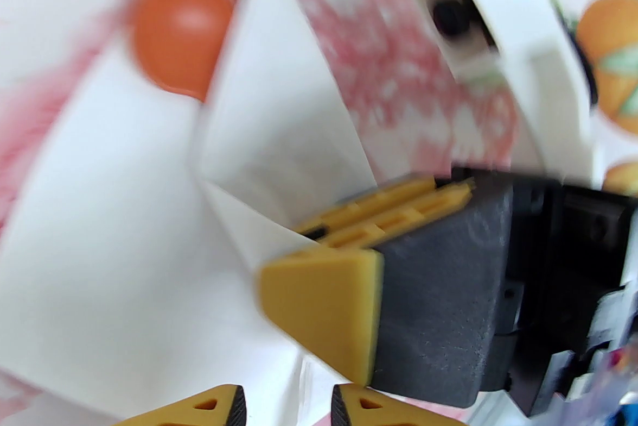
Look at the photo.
How much does the wrist need to advance for the fingertips to be even with the orange spoon, in mm?
62 mm.
how much to nudge the hand left or right for the orange spoon
Give it in mm.
Left 27 mm.
